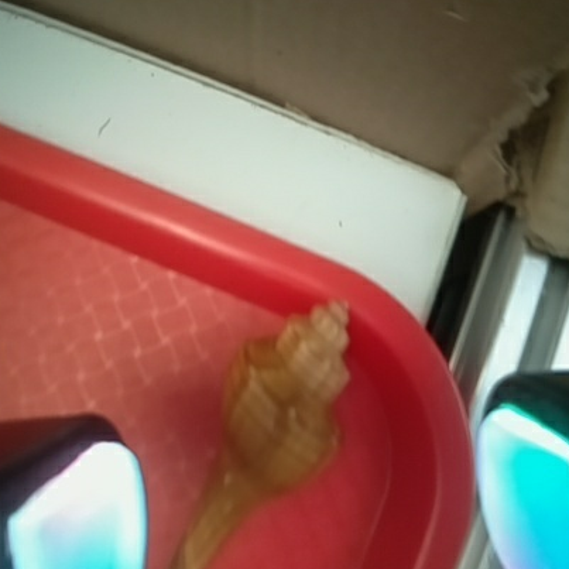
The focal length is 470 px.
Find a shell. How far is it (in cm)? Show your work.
Pixel: (274, 431)
Endpoints: (226, 440), (319, 468)
Size in pixels = √((319 − 226)² + (468 − 440)²) = 97 px
Physical size ≈ 2.4 cm
Distance from the camera = focal length × physical size ÷ size in pixels = 470 × 2.4 ÷ 97 = 11.6 cm
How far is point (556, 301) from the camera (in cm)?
12.9
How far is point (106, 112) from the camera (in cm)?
13.5
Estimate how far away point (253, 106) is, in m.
0.142
